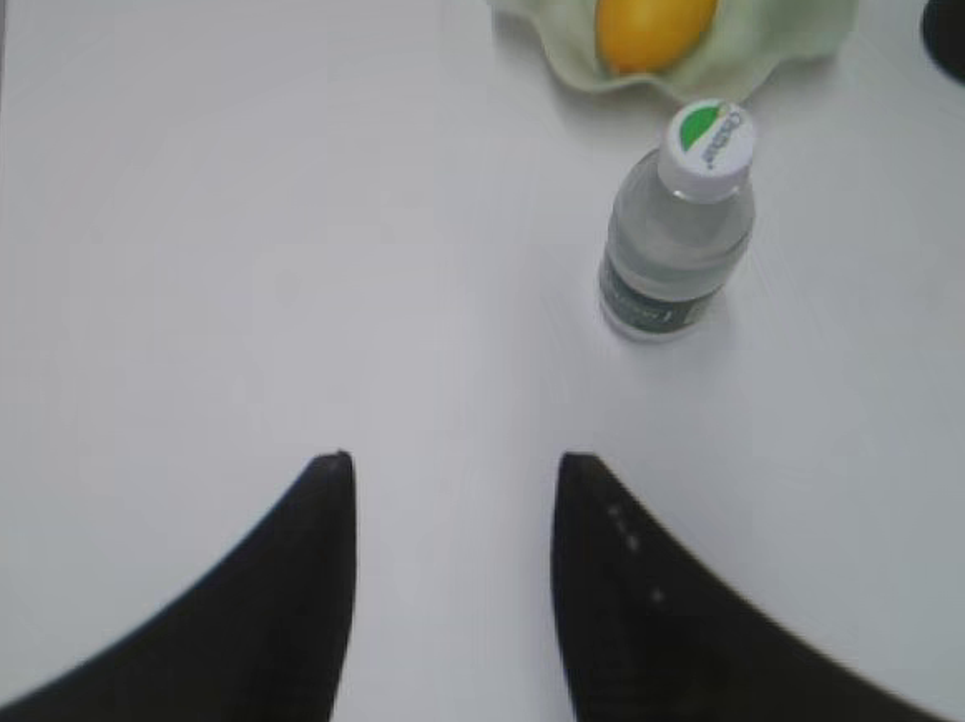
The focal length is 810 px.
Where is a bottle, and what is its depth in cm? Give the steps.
Location: (676, 226)
Edge pixels: (613, 205), (752, 233)
Apparent size = √((752 − 613)² + (233 − 205)²) = 142 px
True size ≈ 5.6 cm
Depth = focal length × true size / apparent size = 810 × 5.6 / 142 = 31.9 cm
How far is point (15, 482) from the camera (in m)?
0.457
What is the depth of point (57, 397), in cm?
47.0
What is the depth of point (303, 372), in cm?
45.7
